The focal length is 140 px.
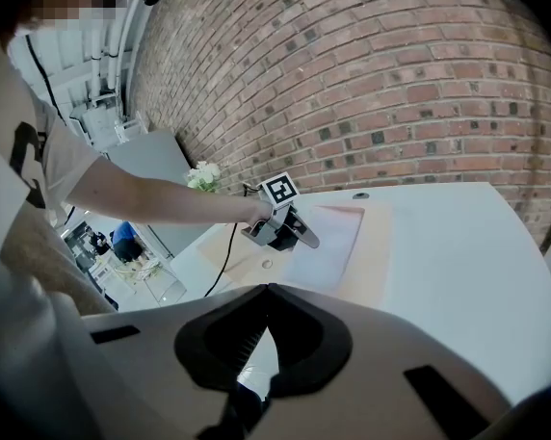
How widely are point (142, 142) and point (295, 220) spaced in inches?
47.18

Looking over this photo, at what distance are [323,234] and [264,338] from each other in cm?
28.5

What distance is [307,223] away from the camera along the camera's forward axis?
46.2cm

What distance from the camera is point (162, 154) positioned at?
0.849 meters

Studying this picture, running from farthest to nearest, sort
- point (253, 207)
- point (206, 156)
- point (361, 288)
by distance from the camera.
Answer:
point (206, 156)
point (253, 207)
point (361, 288)

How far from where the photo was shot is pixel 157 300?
1440 mm

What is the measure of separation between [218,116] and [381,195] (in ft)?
2.827

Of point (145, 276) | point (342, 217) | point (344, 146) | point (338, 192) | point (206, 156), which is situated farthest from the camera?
point (145, 276)

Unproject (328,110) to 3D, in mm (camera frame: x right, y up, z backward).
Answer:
(190, 380, -421)

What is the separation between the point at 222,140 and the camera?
75.8 cm

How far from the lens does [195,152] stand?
974mm

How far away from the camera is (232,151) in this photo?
2.544ft

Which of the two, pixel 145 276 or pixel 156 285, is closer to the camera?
pixel 145 276

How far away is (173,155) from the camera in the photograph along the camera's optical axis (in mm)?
913

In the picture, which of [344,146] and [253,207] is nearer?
[253,207]

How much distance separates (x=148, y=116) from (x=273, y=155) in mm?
1621

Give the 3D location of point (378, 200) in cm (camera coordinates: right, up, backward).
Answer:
(32.3, 5.8, -40.8)

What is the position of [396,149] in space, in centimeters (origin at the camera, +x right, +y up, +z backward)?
(40.7, 23.0, -38.1)

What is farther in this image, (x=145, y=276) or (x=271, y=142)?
(x=145, y=276)

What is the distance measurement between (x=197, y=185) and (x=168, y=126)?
1.017 m

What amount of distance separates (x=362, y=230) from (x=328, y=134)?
1.301 ft

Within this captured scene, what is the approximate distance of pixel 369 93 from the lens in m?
0.323

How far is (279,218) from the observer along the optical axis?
31.3 cm
